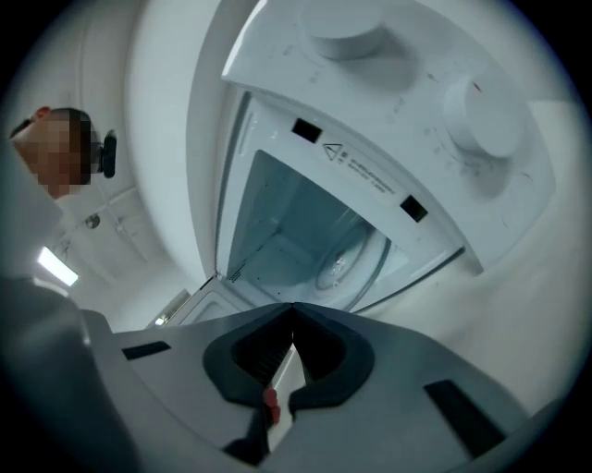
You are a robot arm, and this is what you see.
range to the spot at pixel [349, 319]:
8 cm
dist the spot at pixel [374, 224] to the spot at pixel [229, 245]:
20 cm
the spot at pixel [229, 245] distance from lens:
21 cm
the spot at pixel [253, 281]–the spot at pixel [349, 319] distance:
29 cm
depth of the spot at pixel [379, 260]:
17 cm
